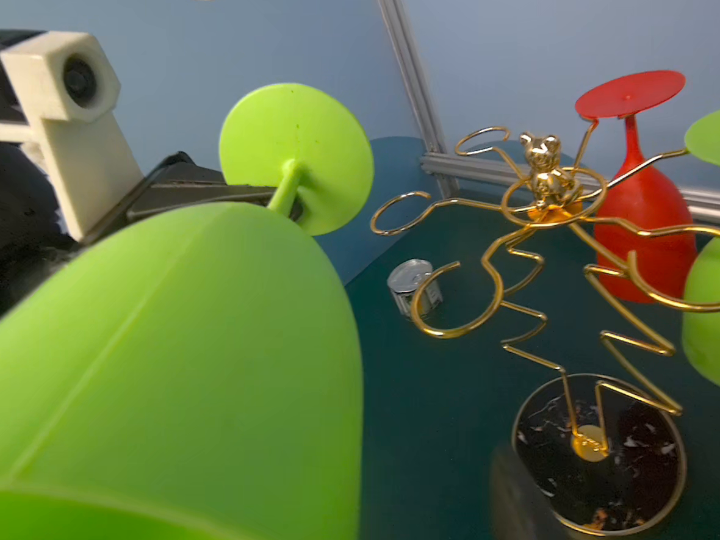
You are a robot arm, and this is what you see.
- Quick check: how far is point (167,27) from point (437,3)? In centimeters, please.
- around 44.5 cm
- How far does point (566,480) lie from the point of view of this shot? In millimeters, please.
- around 393 mm
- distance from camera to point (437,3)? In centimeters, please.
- around 69.6 cm
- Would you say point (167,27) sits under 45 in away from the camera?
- yes
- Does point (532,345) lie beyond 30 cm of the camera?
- yes
